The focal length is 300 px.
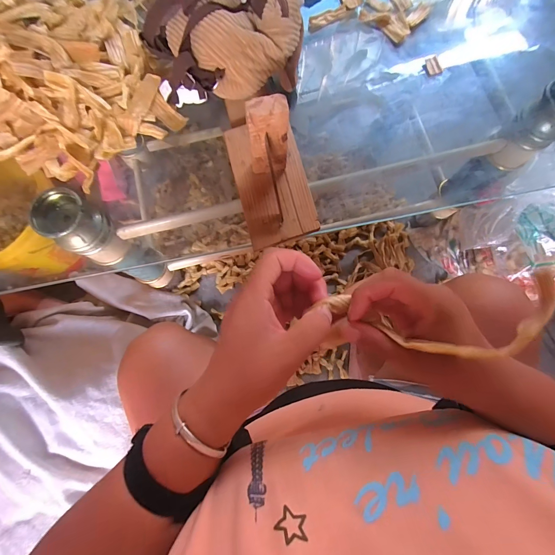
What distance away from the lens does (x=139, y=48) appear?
440 mm

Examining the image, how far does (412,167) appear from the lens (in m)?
0.427

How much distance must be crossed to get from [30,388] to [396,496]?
739 millimetres

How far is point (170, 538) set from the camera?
0.214 metres

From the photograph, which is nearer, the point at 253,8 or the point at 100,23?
the point at 253,8

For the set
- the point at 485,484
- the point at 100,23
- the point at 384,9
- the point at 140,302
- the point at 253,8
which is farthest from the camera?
the point at 140,302

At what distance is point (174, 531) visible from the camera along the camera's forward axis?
0.217 metres

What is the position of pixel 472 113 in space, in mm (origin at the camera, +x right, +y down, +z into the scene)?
(286, -241, 443)

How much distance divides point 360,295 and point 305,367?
61.2 centimetres

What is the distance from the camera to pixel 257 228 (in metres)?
0.368

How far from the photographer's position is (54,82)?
39.0cm

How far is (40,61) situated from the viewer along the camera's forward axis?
0.414m

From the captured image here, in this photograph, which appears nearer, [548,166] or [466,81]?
[466,81]

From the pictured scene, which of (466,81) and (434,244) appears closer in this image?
(466,81)

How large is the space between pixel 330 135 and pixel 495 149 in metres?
0.463

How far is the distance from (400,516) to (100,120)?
0.539 meters

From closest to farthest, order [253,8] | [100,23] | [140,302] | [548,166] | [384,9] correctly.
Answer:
1. [253,8]
2. [100,23]
3. [384,9]
4. [548,166]
5. [140,302]

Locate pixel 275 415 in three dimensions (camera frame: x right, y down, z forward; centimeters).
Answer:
(-0.3, 15.3, 33.4)

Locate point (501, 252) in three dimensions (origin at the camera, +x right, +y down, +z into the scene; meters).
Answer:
(0.483, -0.054, 0.649)

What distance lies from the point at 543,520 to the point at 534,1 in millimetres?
701

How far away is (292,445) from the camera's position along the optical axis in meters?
0.254

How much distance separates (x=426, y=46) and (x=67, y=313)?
2.973 feet

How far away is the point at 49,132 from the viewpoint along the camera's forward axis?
0.417m
